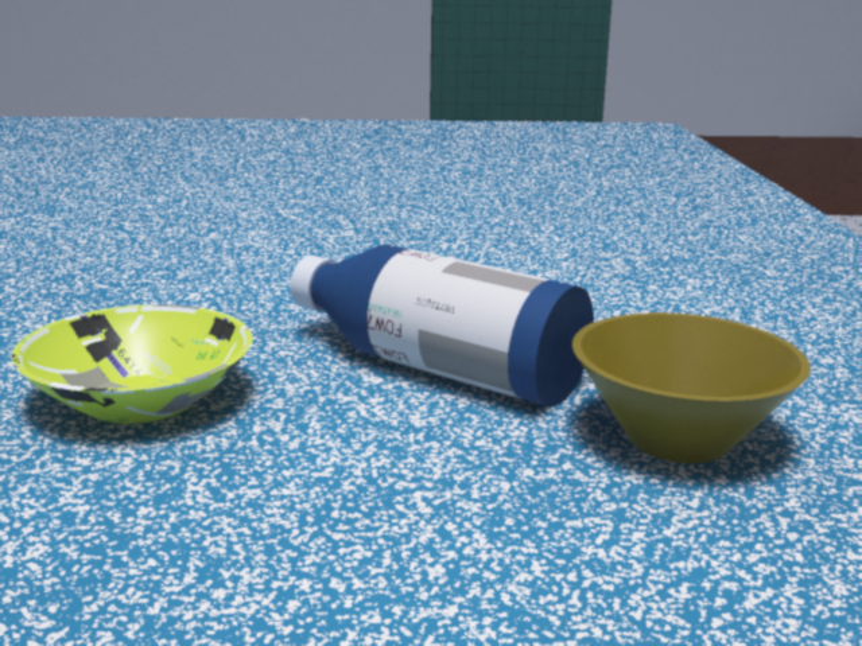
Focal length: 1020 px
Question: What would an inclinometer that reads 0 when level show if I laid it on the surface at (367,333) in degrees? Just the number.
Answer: 75

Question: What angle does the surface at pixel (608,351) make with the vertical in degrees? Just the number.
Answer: 33

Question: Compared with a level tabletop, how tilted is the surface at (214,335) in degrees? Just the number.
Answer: 48

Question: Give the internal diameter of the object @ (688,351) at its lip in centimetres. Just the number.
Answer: 9.6

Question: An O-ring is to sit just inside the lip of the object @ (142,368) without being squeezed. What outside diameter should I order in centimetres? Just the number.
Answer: 10.4

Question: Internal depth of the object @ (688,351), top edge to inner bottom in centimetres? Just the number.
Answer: 3.5

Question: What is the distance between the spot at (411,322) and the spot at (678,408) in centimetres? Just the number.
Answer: 14.8

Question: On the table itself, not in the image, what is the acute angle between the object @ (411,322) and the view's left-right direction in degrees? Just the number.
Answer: 35

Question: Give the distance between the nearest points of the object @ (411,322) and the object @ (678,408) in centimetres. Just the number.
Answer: 1.1

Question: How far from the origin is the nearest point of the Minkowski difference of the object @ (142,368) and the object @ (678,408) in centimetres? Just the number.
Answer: 15.3

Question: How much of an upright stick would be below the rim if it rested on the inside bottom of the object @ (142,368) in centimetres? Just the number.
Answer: 2.8

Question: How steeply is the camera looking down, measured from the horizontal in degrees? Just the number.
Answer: 21

